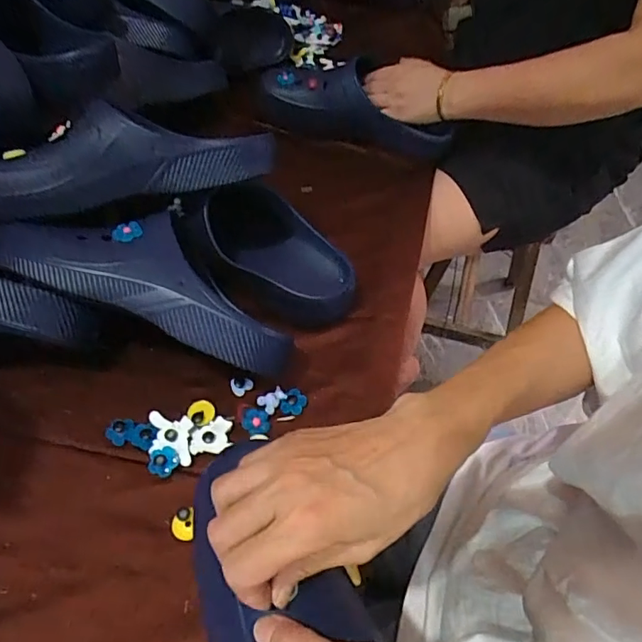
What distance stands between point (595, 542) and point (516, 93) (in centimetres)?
49.2

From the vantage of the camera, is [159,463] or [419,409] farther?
[159,463]

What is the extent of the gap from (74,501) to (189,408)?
0.119 meters

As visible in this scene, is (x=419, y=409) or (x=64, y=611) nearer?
(x=419, y=409)

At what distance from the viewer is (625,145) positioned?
0.717m

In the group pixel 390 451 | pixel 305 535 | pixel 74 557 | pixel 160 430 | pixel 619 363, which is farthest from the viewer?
pixel 160 430

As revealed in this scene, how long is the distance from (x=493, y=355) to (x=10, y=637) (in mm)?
399

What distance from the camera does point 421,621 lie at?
46.4cm

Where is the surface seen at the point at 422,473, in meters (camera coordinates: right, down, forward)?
(0.052, 0.077, 0.259)

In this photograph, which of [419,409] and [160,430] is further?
[160,430]

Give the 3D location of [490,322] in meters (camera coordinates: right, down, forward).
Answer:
(0.454, 0.005, 1.365)

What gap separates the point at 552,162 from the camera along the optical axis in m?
0.690

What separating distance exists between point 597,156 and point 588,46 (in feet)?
0.584

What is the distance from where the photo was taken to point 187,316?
1.396 ft

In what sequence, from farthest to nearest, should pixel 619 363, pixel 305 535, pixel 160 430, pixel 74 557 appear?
pixel 160 430 > pixel 74 557 > pixel 619 363 > pixel 305 535

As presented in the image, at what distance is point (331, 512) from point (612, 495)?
0.555 feet

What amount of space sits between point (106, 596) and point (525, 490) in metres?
0.359

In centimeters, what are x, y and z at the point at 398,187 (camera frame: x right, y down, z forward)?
(10.9, -19.0, 72.3)

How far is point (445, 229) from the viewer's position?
71.2 centimetres

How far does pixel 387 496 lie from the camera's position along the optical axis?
251mm

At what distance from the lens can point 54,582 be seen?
15.33 inches

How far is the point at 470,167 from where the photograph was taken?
704mm

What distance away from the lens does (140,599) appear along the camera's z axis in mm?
379
